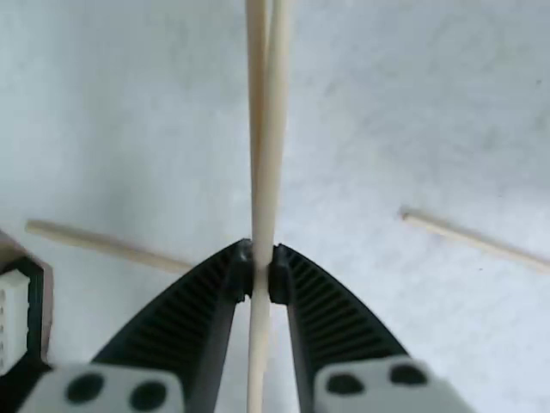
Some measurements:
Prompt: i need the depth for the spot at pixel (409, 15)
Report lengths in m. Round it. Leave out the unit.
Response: 0.19

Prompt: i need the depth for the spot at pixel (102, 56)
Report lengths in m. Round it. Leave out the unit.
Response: 0.20

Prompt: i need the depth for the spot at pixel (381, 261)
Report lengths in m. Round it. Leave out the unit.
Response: 0.22

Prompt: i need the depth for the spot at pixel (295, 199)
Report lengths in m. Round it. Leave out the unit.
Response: 0.21

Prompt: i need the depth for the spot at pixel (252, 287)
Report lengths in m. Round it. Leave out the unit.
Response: 0.13

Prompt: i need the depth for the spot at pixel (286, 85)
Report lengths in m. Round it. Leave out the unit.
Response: 0.19

